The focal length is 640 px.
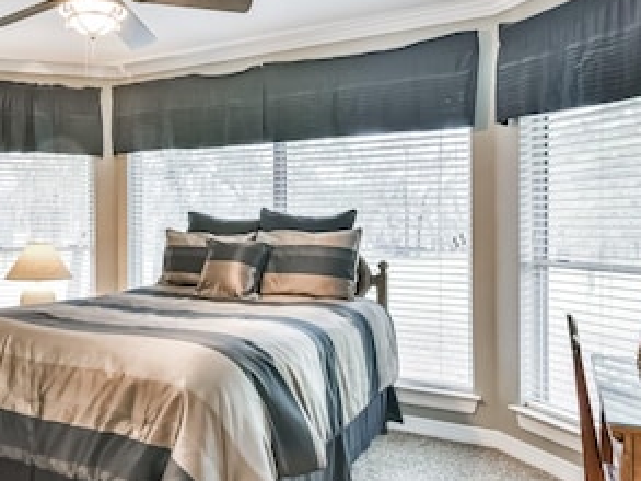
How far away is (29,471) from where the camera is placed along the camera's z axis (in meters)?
2.39

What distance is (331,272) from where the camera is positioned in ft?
12.1

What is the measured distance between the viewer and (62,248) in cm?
485

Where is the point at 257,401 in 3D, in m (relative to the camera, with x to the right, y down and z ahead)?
(-0.23, 0.55, 2.20)

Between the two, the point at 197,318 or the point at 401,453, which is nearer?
the point at 197,318

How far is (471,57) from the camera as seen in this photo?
398 cm

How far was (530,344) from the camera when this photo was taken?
3887 mm

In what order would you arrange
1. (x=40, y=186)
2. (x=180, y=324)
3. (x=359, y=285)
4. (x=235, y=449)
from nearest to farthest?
(x=235, y=449) < (x=180, y=324) < (x=359, y=285) < (x=40, y=186)

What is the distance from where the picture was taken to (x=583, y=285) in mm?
3594

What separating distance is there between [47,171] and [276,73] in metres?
1.99

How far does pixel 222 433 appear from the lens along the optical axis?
6.70 ft

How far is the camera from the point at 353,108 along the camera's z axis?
14.0ft

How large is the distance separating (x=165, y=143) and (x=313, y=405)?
9.35 feet

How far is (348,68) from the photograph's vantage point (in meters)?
4.27

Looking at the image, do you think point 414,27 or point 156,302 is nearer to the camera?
point 156,302

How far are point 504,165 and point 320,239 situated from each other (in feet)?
3.64

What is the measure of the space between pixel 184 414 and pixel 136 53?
350 cm

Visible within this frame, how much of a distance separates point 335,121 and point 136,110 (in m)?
1.64

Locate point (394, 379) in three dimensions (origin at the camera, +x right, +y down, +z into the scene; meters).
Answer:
(0.39, 0.80, 3.91)

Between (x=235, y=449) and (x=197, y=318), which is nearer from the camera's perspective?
(x=235, y=449)

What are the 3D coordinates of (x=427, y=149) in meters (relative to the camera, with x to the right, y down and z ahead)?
(0.62, -0.57, 4.21)

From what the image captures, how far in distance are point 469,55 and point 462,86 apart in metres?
0.18

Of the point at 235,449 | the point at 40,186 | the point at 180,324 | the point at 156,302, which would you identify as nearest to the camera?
the point at 235,449
